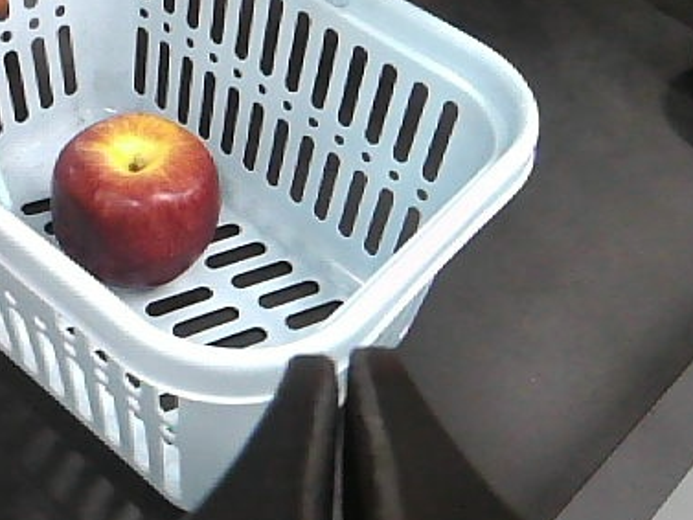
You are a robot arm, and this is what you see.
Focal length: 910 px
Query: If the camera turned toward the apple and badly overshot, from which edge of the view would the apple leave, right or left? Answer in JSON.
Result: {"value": "right"}
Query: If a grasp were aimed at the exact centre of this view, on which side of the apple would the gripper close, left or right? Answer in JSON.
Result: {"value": "right"}
